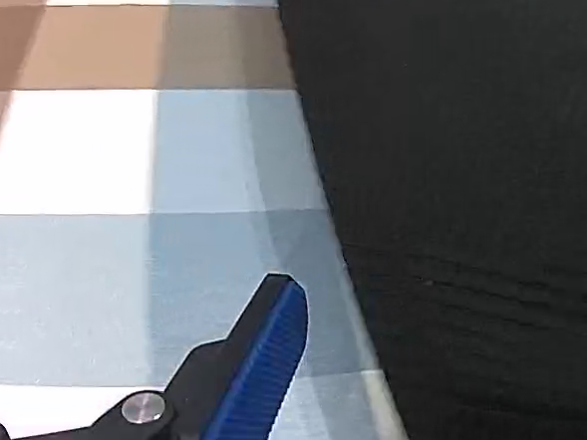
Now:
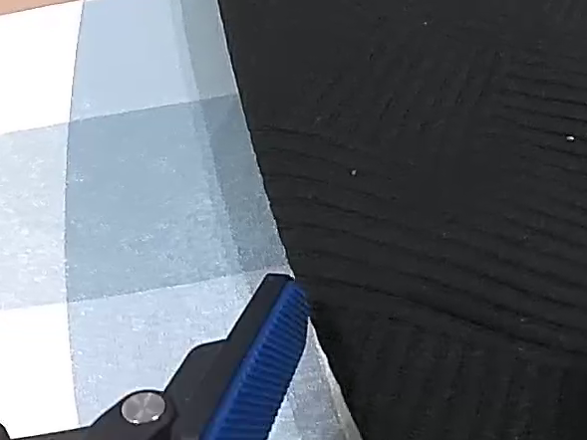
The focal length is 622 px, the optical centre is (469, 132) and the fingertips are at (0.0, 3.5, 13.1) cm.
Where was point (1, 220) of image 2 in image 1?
[81, 302]
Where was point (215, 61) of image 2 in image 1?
[288, 174]
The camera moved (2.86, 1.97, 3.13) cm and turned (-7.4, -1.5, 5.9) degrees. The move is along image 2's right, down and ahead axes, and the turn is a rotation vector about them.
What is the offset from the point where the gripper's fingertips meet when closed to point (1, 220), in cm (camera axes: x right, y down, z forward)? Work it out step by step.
Match in image 1: (81, 302)
Lens distortion: too large to triangulate
Depth ≈ 16.2 cm
Right of the camera ≈ -15.6 cm
Down from the camera ≈ 2.9 cm
Offset = (right, down, depth) - fingertips = (-15.6, 2.9, 16.2) - (0.0, 3.5, 13.1) = (-15.6, -0.6, 3.1) cm
If I closed now, would that point be between the fingertips? no
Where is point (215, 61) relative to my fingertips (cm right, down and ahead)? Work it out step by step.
Match in image 1: (288, 174)
Lens distortion: too large to triangulate
Depth ≈ 22.6 cm
Right of the camera ≈ -9.9 cm
Down from the camera ≈ -2.8 cm
Offset = (right, down, depth) - fingertips = (-9.9, -2.8, 22.6) - (0.0, 3.5, 13.1) = (-9.9, -6.3, 9.5) cm
If I closed now, would that point be between the fingertips? no
